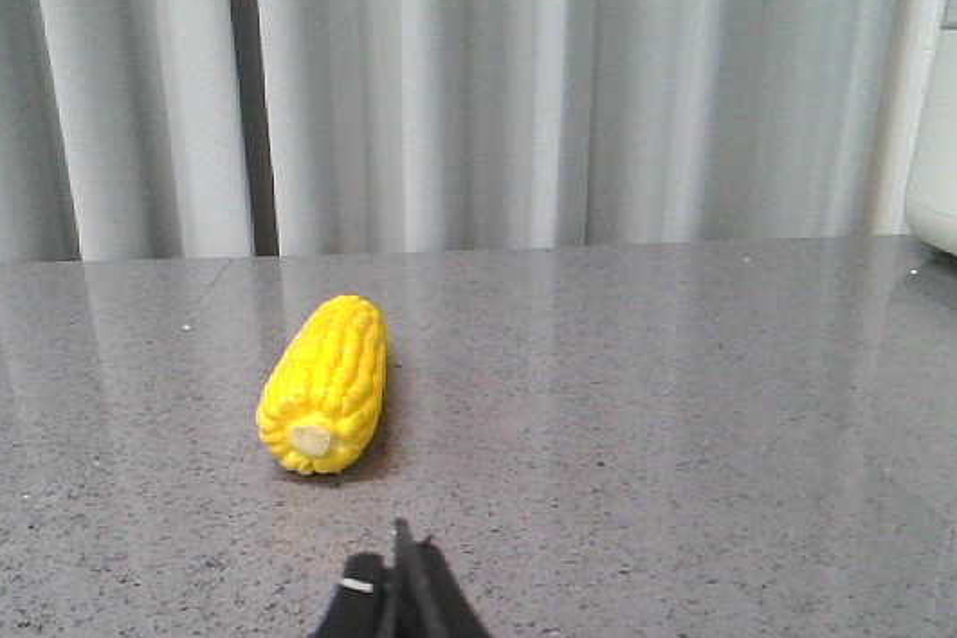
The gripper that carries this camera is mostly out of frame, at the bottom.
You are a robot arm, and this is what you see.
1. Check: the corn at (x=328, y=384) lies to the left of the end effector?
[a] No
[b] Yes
b
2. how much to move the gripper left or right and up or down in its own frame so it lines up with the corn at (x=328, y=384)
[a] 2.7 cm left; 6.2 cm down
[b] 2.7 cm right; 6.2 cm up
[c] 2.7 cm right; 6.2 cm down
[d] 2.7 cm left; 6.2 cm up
a
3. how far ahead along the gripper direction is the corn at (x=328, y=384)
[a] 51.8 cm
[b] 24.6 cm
b
